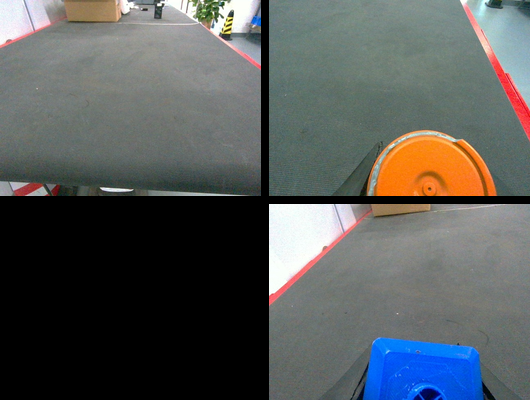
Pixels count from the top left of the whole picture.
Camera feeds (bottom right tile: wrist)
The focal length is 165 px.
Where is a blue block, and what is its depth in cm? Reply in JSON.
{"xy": [424, 367], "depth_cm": 6.6}
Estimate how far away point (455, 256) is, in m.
0.626
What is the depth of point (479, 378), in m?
0.066
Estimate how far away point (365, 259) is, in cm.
70.9
